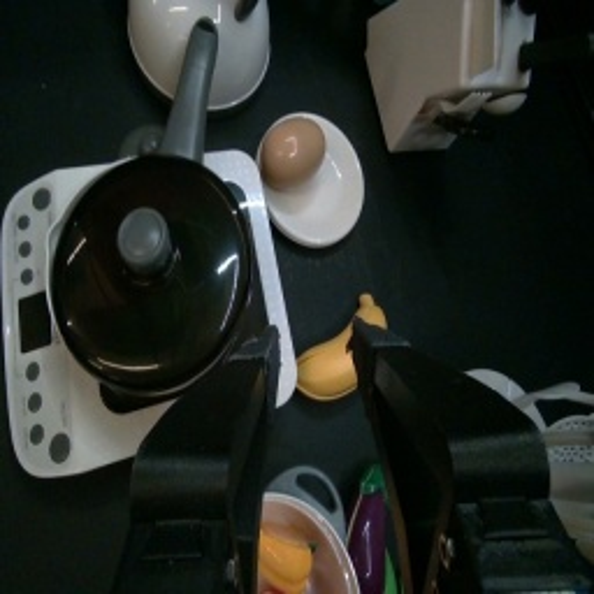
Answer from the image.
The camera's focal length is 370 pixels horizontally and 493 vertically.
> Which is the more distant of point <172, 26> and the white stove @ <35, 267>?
Point <172, 26>
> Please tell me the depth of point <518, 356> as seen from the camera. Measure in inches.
13.5 inches
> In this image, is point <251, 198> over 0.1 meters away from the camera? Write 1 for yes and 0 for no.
1
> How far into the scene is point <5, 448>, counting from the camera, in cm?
23.6 centimeters
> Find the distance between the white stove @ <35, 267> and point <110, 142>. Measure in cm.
10.0 centimeters
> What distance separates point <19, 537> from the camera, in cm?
22.7 centimeters
